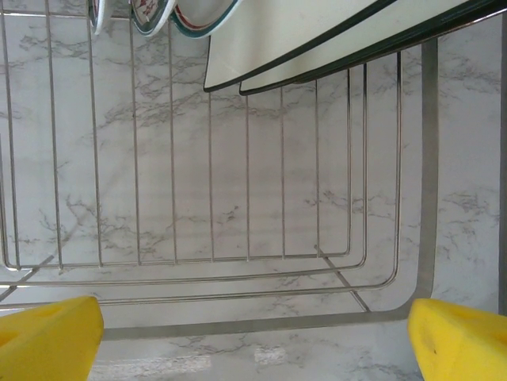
To keep away from the dish rack @ (x=148, y=283), should the gripper head left or head right? Return JSON.
Answer:
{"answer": "right"}
In the image, is the dish rack @ (x=148, y=283) up or down from the round plate @ (x=103, y=13)? Return JSON.
Answer:
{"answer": "down"}
Suppose the round plate @ (x=103, y=13) doesn't move. Would the dish rack @ (x=148, y=283) have to travel farther from the camera or closer to the camera to reach it? Return JSON.
Answer:
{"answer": "closer"}
Left or right: in which direction does the round plate @ (x=103, y=13) need to move to be horizontally centred, with the camera kept still? Return JSON.
Answer:
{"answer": "right"}
